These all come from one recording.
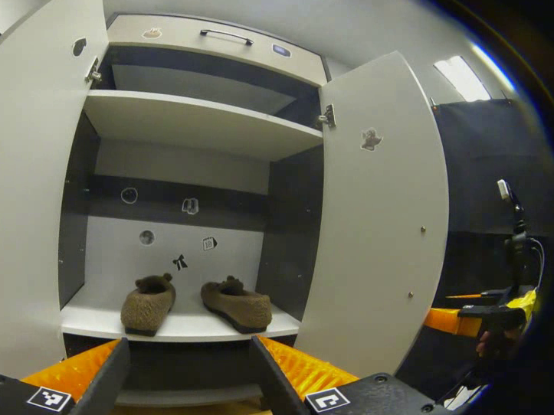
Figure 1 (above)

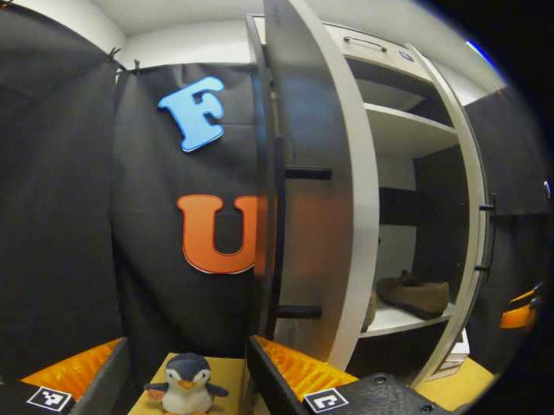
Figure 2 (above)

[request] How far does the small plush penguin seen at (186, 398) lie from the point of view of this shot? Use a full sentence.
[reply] The estimated depth of the small plush penguin seen at (186, 398) from the camera is 37.1 centimetres.
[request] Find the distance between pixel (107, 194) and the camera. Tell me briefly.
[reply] The camera depth at pixel (107, 194) is 76.3 centimetres.
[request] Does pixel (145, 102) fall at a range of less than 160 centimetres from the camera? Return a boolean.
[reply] True
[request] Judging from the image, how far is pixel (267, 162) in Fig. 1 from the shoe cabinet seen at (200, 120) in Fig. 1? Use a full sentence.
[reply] In the real scene, pixel (267, 162) in Fig. 1 and the shoe cabinet seen at (200, 120) in Fig. 1 are separated by 31.7 centimetres, point to point.
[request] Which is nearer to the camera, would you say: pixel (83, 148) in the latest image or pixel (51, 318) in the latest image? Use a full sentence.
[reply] In the depth comparison of pixel (83, 148) in the latest image and pixel (51, 318) in the latest image, the closer one is pixel (51, 318) in the latest image.
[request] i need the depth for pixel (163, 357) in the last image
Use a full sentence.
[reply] The distance from the camera to pixel (163, 357) in the last image is 84.1 centimetres.
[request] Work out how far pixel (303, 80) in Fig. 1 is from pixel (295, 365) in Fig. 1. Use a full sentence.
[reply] A string stretched from pixel (303, 80) in Fig. 1 to pixel (295, 365) in Fig. 1 would measure 64.2 centimetres.
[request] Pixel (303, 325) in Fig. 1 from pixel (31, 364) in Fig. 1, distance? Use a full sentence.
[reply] The vector from pixel (303, 325) in Fig. 1 to pixel (31, 364) in Fig. 1 has a length of 49.2 centimetres.
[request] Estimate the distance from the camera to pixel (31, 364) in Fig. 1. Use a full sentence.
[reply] The camera sees pixel (31, 364) in Fig. 1 at a depth of 11.6 centimetres.
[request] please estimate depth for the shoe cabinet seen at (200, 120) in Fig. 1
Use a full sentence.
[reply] The distance from the camera to the shoe cabinet seen at (200, 120) in Fig. 1 is 46.8 centimetres.
